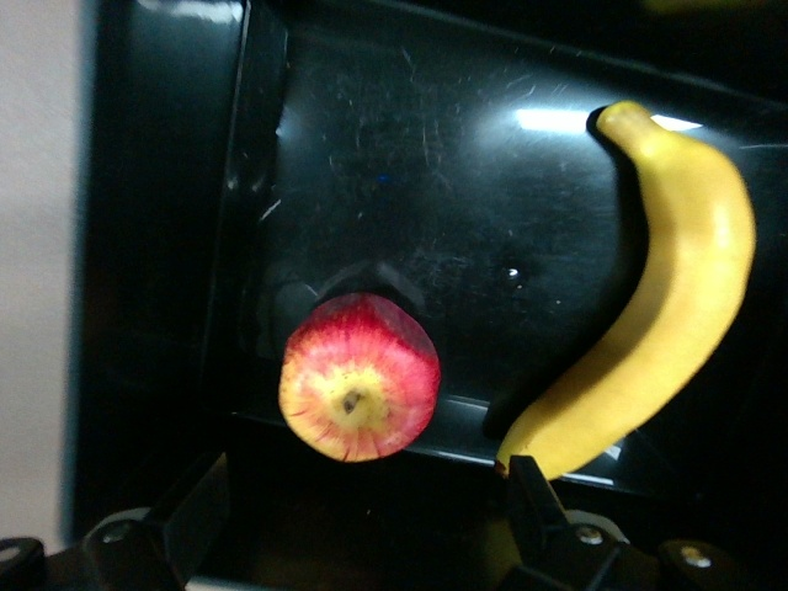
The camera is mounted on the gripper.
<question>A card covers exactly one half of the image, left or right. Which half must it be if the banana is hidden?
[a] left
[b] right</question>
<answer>b</answer>
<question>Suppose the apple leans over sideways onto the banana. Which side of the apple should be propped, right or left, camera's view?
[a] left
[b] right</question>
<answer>b</answer>
